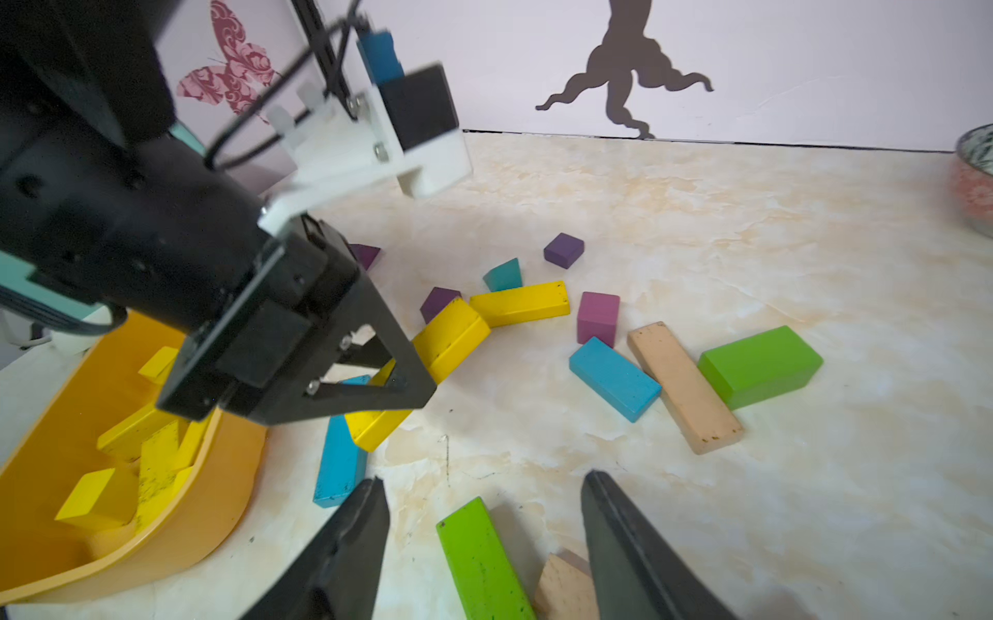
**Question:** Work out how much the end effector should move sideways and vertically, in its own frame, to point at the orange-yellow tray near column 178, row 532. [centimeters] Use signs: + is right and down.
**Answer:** (-18.1, 11.9)

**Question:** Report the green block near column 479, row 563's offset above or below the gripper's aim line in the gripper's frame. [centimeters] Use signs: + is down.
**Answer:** 10.9

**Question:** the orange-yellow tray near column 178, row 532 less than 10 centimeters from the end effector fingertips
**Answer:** No

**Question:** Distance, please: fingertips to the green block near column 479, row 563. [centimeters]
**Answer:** 11.7

